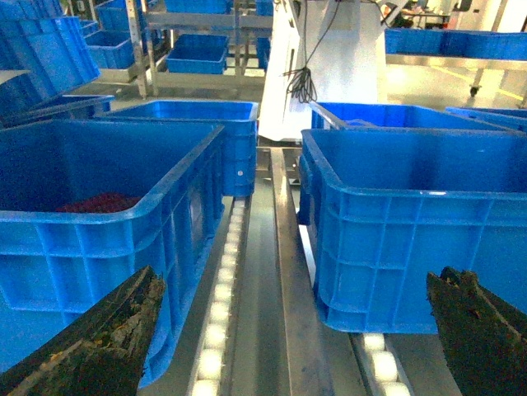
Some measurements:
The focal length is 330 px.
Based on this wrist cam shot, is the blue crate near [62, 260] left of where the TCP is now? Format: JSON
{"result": true}
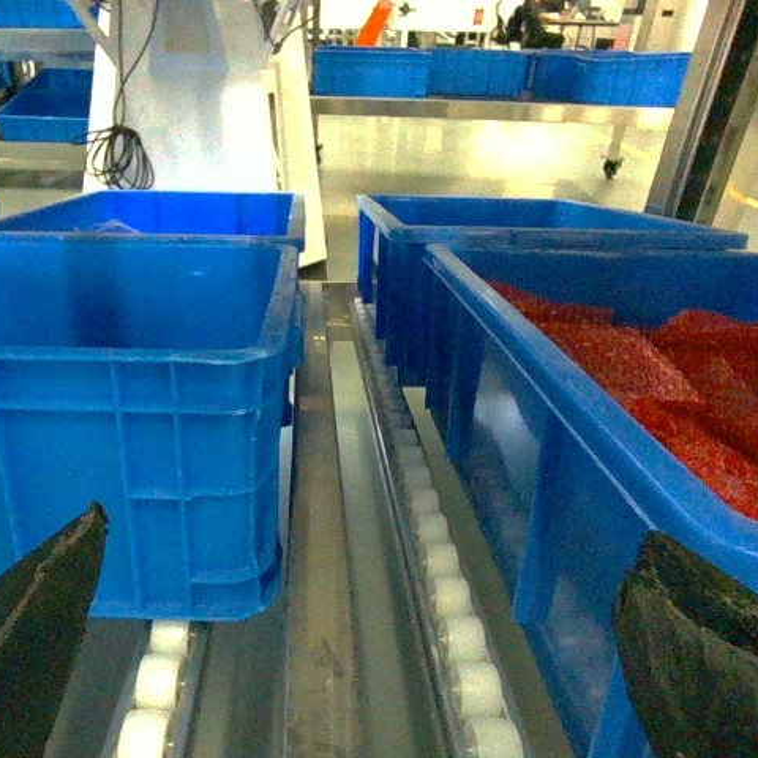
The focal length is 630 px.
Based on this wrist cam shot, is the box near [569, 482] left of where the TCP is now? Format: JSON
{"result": false}
